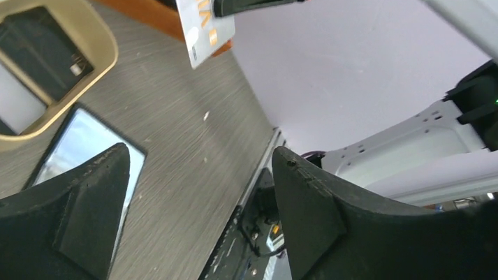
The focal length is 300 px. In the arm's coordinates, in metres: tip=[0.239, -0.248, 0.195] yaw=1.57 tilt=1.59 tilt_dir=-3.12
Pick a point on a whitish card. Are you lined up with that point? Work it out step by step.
Whitish card: pixel (200, 4)
Spot straight below the gripper: (22, 234)
Offset right in the picture ≈ -0.022 m, after correcting for the viewing angle (in raw pixels, the point is right of the landing spot)
Offset up in the picture ≈ 0.093 m
Picture right, in the arm's axes = (cos(yaw), sin(yaw)) = (cos(1.57), sin(1.57)) = (0.001, 1.000)
Picture up, in the arm's axes = (-sin(yaw), cos(yaw)) = (-1.000, 0.001)
Move = offset right × picture right + offset up × picture up = -0.022 × (0.001, 1.000) + 0.093 × (-1.000, 0.001) = (-0.093, -0.022) m
New position = tip + move = (0.239, -0.248) + (-0.093, -0.022) = (0.146, -0.270) m
Distance to move = √((-0.093)² + (-0.022)²) = 0.096 m
Lined up (within 0.02 m)? 0.096 ≥ 0.02, so no
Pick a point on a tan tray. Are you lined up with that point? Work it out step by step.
Tan tray: pixel (107, 43)
Spot straight below the gripper: (22, 234)
Offset right in the picture ≈ -0.007 m, after correcting for the viewing angle (in raw pixels, the point is right of the landing spot)
Offset up in the picture ≈ 0.205 m
Picture right, in the arm's axes = (cos(yaw), sin(yaw)) = (cos(1.57), sin(1.57)) = (0.001, 1.000)
Picture up, in the arm's axes = (-sin(yaw), cos(yaw)) = (-1.000, 0.001)
Move = offset right × picture right + offset up × picture up = -0.007 × (0.001, 1.000) + 0.205 × (-1.000, 0.001) = (-0.205, -0.007) m
New position = tip + move = (0.239, -0.248) + (-0.205, -0.007) = (0.034, -0.255) m
Distance to move = √((-0.205)² + (-0.007)²) = 0.205 m
Lined up (within 0.02 m)? 0.205 ≥ 0.02, so no
